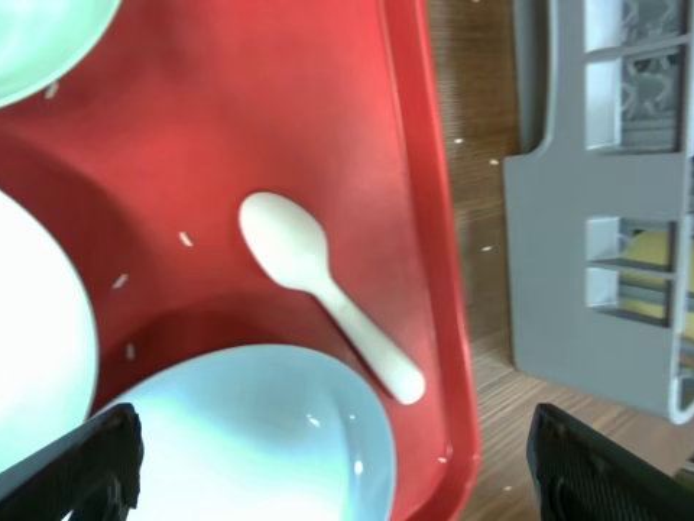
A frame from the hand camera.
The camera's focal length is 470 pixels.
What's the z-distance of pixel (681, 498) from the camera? Around 60 millimeters.
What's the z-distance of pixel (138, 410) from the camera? Around 191 millimeters.
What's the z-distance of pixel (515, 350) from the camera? Around 344 millimeters.
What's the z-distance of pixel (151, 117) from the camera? Around 178 millimeters.
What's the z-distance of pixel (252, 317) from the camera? Around 217 millimeters.
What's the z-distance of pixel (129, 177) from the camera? Around 177 millimeters.
